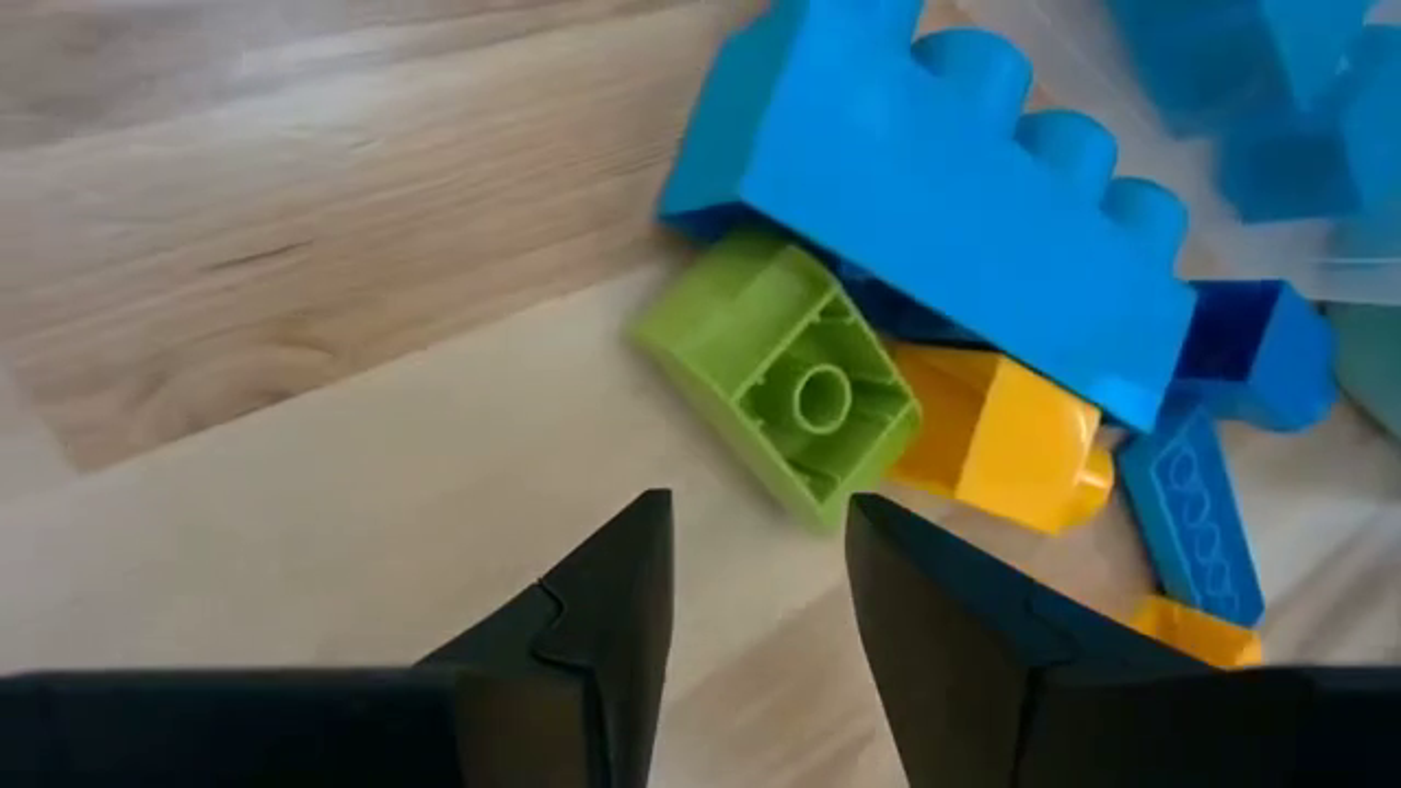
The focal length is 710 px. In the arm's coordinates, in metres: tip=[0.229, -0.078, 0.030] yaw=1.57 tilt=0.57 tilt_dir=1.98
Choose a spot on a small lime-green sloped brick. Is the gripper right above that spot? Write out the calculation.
Small lime-green sloped brick: pixel (789, 397)
Spot straight below the gripper: (649, 471)
Offset right in the picture ≈ 0.016 m
Offset up in the picture ≈ 0.017 m
Picture right, in the arm's axes = (cos(yaw), sin(yaw)) = (cos(1.57), sin(1.57)) = (0.001, 1.000)
Picture up, in the arm's axes = (-sin(yaw), cos(yaw)) = (-1.000, 0.001)
Move = offset right · picture right + offset up · picture up = 0.016 · (0.001, 1.000) + 0.017 · (-1.000, 0.001) = (-0.017, 0.016) m
Target = tip + move = (0.229, -0.078) + (-0.017, 0.016) = (0.212, -0.062) m
Distance to move = √((-0.017)² + 0.016²) = 0.023 m
Lined up (within 0.02 m)? 0.023 ≥ 0.02, so no
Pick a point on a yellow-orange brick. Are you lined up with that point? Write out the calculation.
Yellow-orange brick: pixel (1008, 449)
Spot straight below the gripper: (649, 471)
Offset right in the picture ≈ 0.066 m
Offset up in the picture ≈ 0.003 m
Picture right, in the arm's axes = (cos(yaw), sin(yaw)) = (cos(1.57), sin(1.57)) = (0.001, 1.000)
Picture up, in the arm's axes = (-sin(yaw), cos(yaw)) = (-1.000, 0.001)
Move = offset right · picture right + offset up · picture up = 0.066 · (0.001, 1.000) + 0.003 · (-1.000, 0.001) = (-0.003, 0.066) m
Target = tip + move = (0.229, -0.078) + (-0.003, 0.066) = (0.226, -0.012) m
Distance to move = √((-0.003)² + 0.066²) = 0.066 m
Lined up (within 0.02 m)? 0.066 ≥ 0.02, so no
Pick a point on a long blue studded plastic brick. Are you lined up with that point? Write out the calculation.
Long blue studded plastic brick: pixel (942, 195)
Spot straight below the gripper: (649, 471)
Offset right in the picture ≈ 0.045 m
Offset up in the picture ≈ 0.054 m
Picture right, in the arm's axes = (cos(yaw), sin(yaw)) = (cos(1.57), sin(1.57)) = (0.001, 1.000)
Picture up, in the arm's axes = (-sin(yaw), cos(yaw)) = (-1.000, 0.001)
Move = offset right · picture right + offset up · picture up = 0.045 · (0.001, 1.000) + 0.054 · (-1.000, 0.001) = (-0.054, 0.045) m
Target = tip + move = (0.229, -0.078) + (-0.054, 0.045) = (0.175, -0.033) m
Distance to move = √((-0.054)² + 0.045²) = 0.070 m
Lined up (within 0.02 m)? 0.070 ≥ 0.02, so no
